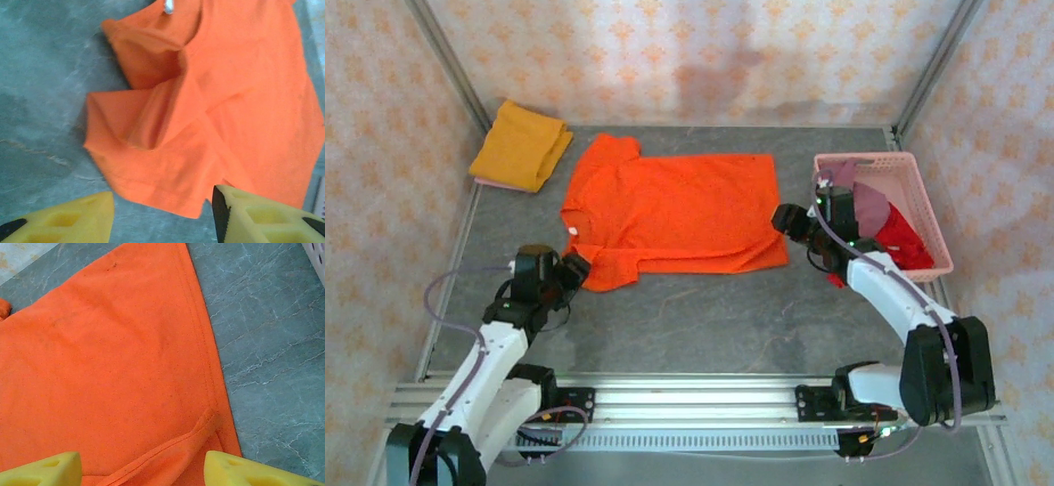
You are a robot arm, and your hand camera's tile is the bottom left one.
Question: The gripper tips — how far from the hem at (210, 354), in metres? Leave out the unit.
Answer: 0.156

